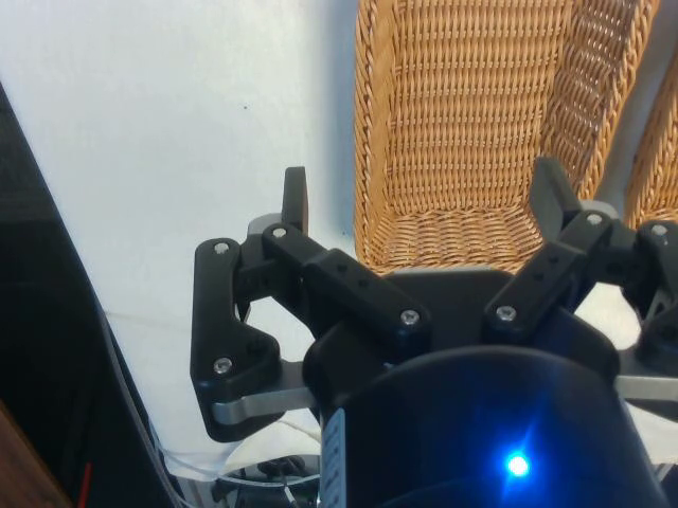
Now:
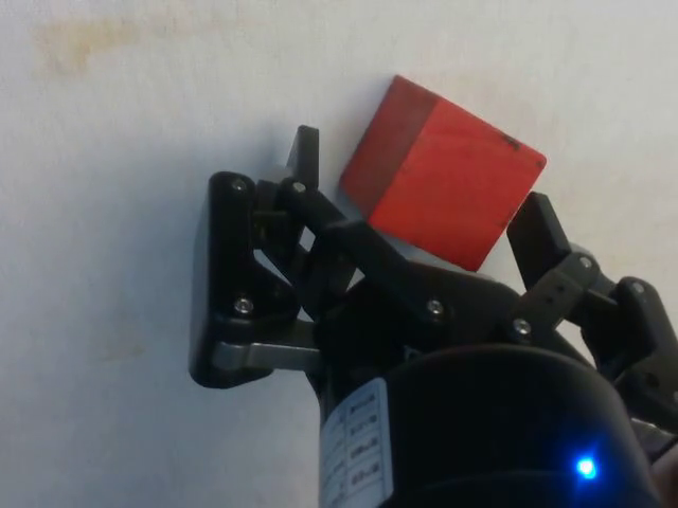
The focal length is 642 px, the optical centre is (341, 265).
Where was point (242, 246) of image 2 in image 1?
moved
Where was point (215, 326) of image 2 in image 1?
moved
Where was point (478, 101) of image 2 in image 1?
out of view
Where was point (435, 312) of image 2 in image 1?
moved
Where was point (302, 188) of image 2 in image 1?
moved
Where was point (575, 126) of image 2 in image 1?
out of view
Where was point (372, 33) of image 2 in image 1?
out of view
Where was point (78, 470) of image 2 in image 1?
out of view
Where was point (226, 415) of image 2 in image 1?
out of view
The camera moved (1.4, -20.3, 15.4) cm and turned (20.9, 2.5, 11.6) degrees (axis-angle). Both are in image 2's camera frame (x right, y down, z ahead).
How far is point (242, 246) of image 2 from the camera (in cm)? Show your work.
Same point in image 1: it moved, so can't triangulate
Estimated depth ≈ 17.1 cm
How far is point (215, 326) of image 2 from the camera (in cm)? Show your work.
Same point in image 1: it moved, so can't triangulate
Estimated depth ≈ 15.0 cm
